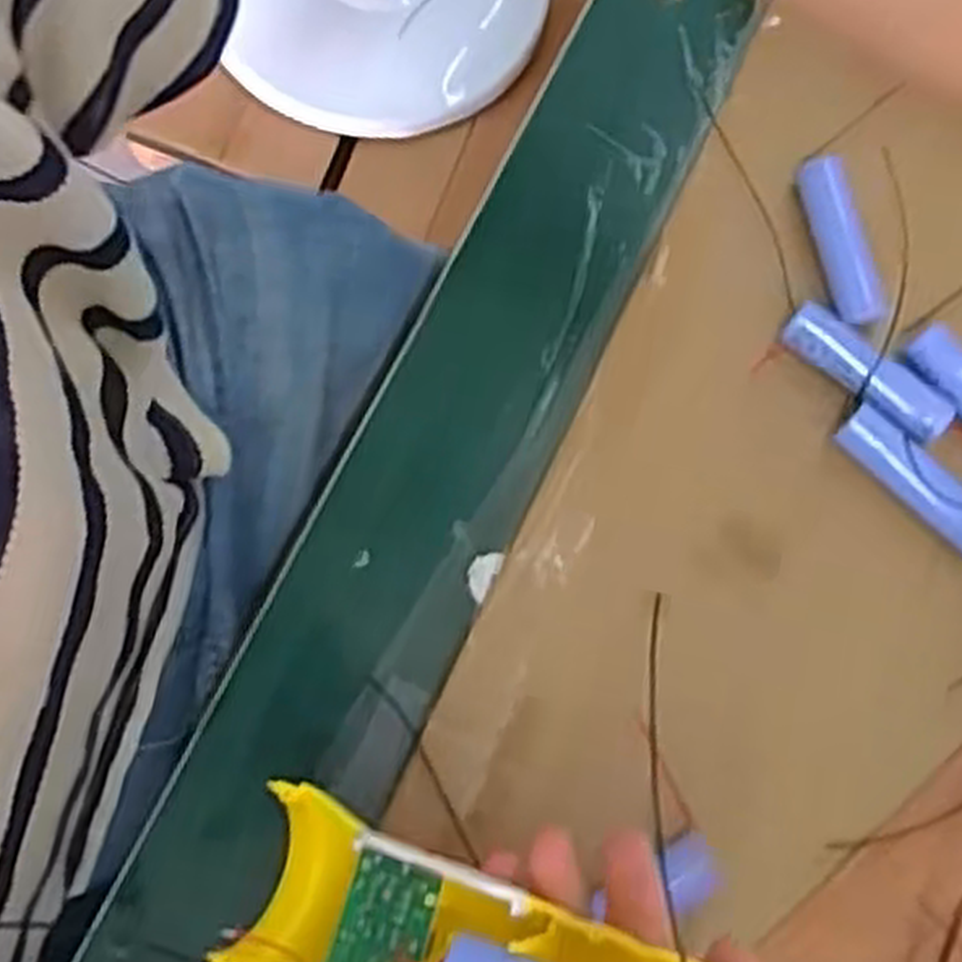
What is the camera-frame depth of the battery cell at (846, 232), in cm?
44.8
